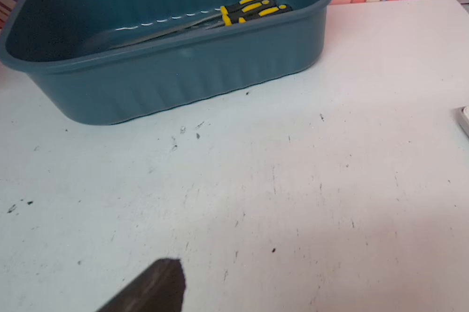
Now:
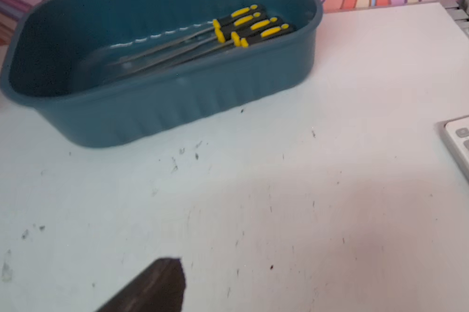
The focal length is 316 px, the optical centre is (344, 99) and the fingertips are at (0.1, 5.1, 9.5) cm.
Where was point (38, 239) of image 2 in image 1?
[25, 214]
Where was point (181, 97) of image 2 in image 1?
[184, 73]
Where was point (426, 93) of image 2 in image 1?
[441, 80]
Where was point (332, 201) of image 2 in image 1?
[341, 184]
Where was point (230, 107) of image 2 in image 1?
[235, 88]
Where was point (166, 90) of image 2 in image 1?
[169, 62]
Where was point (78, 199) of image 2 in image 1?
[71, 175]
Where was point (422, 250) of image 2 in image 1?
[439, 237]
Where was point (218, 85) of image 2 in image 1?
[223, 62]
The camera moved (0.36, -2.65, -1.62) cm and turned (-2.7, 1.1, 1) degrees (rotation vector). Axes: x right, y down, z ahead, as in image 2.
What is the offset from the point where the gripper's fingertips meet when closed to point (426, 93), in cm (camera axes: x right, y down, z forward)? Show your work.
Match in image 1: (441, 80)
Lens distortion: small
Corrected for the turn = (441, 80) rotated by (2.7, -1.1, -1) degrees = (434, 64)
Disparity in y = 64 − 93 = -29 px
Pixels from centre = 64 − 99 = -35 px
Depth = (focal length × move down − pixels from centre × move ahead) / disparity = (316 × (-2.65) − (-35) × (-1.62)) / (-29) = (-837.4 − 56.7) / (-29) = -894.1 / (-29) = 30.8 cm
Right of the camera = (x − centre x) × depth / focal length = (426 − 344) × 30.8 / 316 = 8.0 cm
Down from the camera = (y − centre y) × depth / focal length = (93 − 99) × 30.8 / 316 = -0.6 cm
From the fingertips = (right, down, depth) − fingertips = (8.0, -0.6, 30.8) − (0.1, 5.1, 9.5) = (7.9, -5.7, 21.3) cm
Would closing now pinch that exact spot? no
